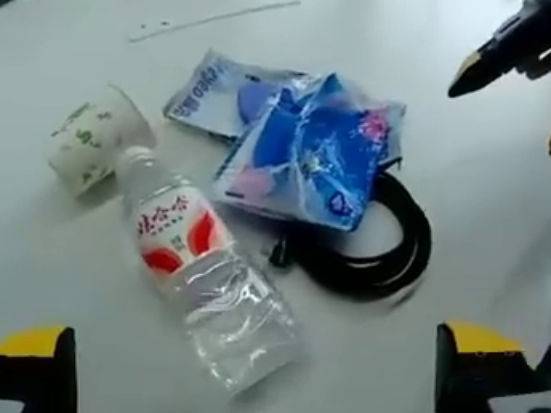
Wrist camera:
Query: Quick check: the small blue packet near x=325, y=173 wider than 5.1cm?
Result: yes
